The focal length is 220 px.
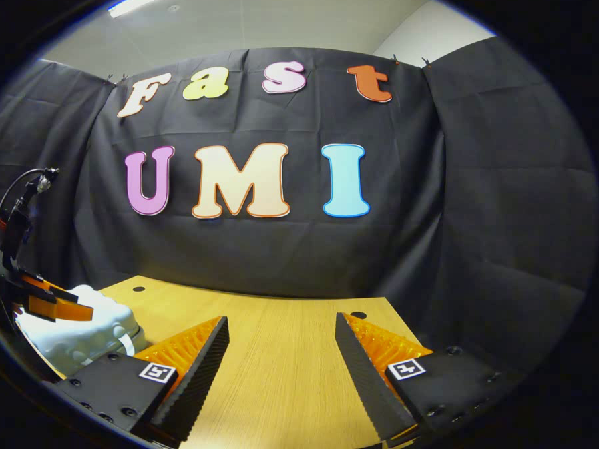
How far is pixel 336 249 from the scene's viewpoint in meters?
0.78

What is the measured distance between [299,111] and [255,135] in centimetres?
22.1

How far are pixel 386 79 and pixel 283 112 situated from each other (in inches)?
23.85

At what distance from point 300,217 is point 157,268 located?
0.69m

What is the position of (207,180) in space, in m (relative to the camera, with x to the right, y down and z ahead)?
(-0.350, -0.193, 0.750)

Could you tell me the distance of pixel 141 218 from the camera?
2.431ft

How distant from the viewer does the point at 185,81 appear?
71.8cm

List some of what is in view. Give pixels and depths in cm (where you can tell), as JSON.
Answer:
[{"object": "bare wooden table", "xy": [282, 327], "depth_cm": 56.8}, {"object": "suitcase", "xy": [78, 332]}]

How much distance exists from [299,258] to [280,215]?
0.20m

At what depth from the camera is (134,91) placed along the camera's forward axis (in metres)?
0.70

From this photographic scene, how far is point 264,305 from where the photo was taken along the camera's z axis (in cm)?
71.2

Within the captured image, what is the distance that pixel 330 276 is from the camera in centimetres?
79.6

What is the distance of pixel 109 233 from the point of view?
0.73m

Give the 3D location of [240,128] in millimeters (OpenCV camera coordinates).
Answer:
(-233, -443, 761)

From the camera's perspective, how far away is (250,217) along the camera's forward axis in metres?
0.77
